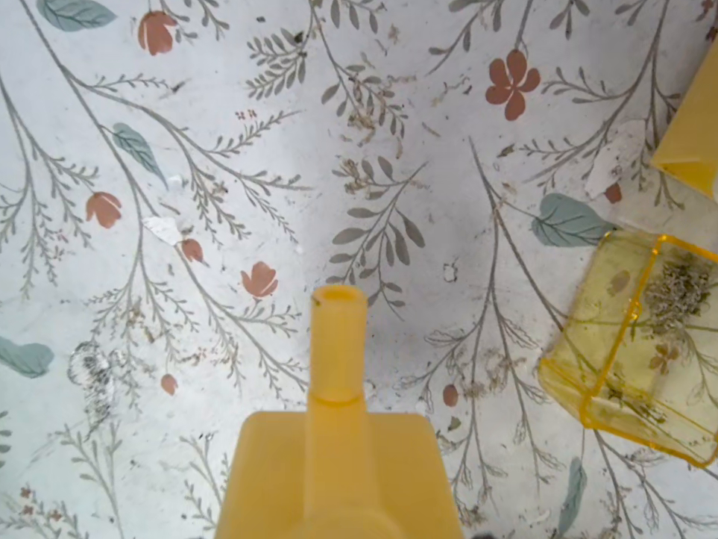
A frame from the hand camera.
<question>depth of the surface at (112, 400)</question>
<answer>About 0.179 m</answer>
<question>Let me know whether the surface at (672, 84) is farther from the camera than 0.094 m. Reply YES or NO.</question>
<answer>YES</answer>
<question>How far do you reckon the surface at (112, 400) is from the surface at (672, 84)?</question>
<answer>About 0.219 m</answer>
